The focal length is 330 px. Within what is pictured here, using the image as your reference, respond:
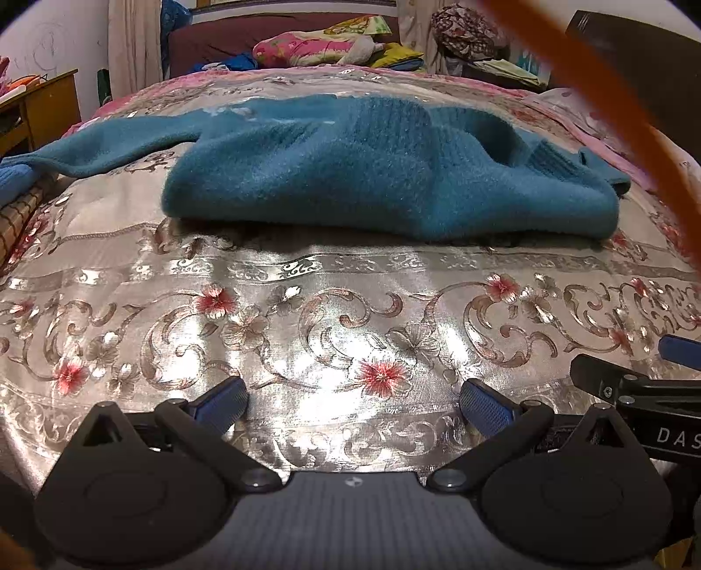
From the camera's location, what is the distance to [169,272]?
18.7 cm

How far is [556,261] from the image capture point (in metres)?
0.228

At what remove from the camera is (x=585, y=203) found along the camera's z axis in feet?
0.740

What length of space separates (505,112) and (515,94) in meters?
0.512

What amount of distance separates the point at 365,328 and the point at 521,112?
1028 mm

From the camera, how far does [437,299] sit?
7.41 inches

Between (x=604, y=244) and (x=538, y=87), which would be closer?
(x=604, y=244)

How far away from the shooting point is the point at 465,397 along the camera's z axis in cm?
13.0

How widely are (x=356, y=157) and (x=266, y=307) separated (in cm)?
10.5

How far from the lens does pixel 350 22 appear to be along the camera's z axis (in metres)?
1.581

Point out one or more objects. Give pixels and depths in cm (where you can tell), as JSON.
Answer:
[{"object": "floral bedspread", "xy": [341, 307], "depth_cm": 17.8}, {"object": "teal knit sweater", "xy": [351, 176], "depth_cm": 18.9}, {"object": "orange strap", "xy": [613, 110]}]

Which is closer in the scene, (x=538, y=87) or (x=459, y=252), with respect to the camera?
(x=459, y=252)

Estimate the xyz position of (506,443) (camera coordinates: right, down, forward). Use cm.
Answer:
(3.8, 3.5, 6.9)

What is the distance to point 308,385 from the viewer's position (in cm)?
14.5

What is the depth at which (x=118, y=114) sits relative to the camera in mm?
603

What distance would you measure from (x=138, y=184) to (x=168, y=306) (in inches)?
7.67

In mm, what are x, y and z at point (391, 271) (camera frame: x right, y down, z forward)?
(23, -20, 201)

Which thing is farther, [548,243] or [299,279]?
[548,243]
